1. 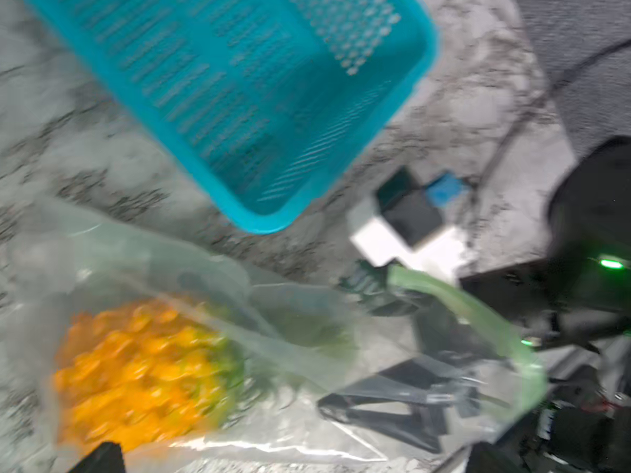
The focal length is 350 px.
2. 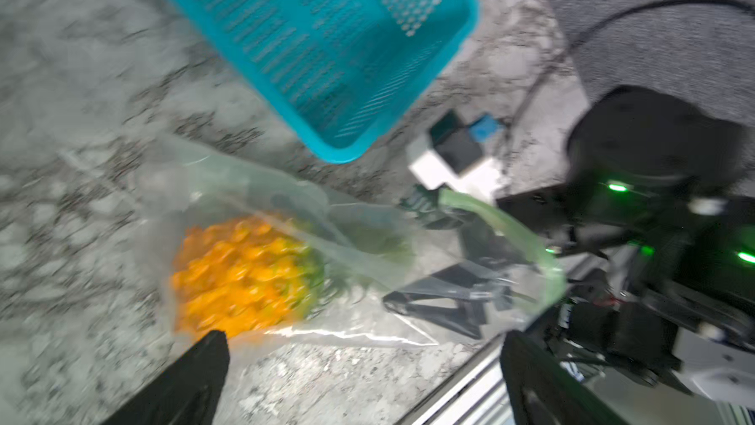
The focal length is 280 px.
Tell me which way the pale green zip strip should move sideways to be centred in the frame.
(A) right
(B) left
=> B
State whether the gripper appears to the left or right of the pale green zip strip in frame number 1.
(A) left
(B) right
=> A
